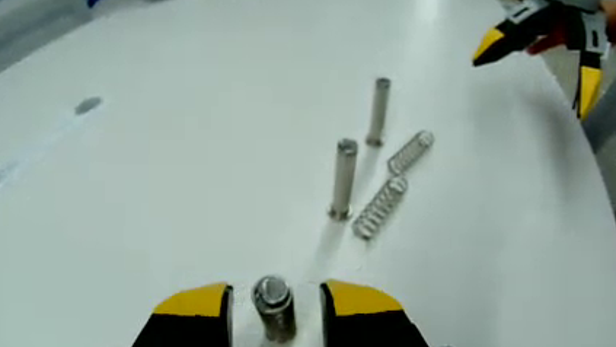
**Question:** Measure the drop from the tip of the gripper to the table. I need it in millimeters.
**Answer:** 46 mm

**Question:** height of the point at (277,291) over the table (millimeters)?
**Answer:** 56 mm

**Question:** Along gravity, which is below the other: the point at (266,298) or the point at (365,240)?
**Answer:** the point at (365,240)

